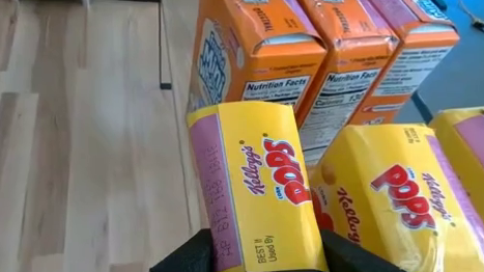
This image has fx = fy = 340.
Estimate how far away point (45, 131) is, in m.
0.418
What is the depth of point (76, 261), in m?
0.345
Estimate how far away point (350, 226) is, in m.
0.122
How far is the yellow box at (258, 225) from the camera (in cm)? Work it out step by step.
Physical span ≈ 2.9 cm
Endpoints: (212, 230), (314, 220)
Span in the image = sqrt((314 - 212)^2 + (230 - 220)^2) = 102 px
Distance = focal length * physical span / span in the image = 340 * 2.9 / 102 = 9.7 cm
